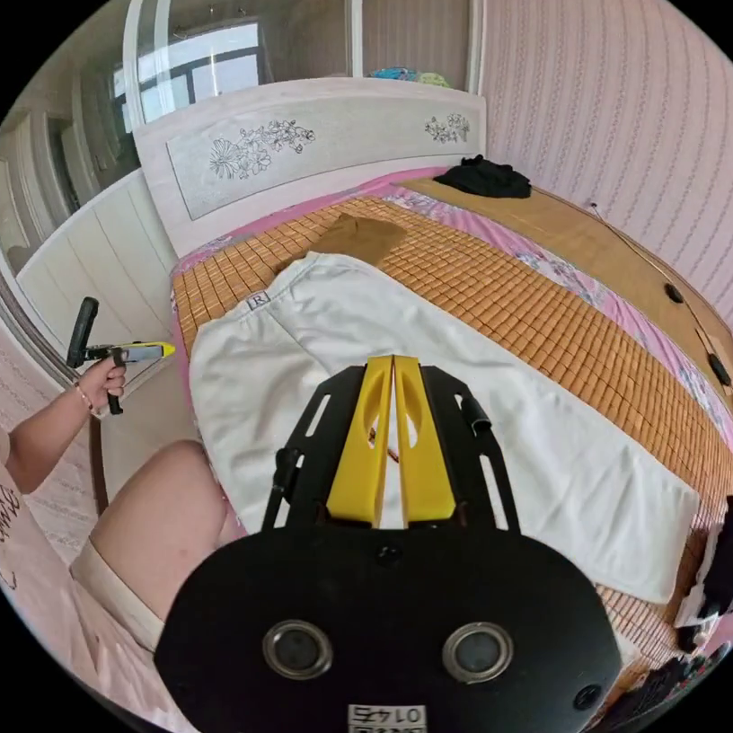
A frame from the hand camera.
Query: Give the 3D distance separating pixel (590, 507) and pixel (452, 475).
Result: ~39.3 cm.
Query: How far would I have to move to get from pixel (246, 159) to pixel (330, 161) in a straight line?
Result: ~34.1 cm.
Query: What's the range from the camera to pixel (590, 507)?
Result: ~24.1 cm.
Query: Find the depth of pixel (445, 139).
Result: ~97.7 cm.
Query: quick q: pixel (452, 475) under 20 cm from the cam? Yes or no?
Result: Yes.
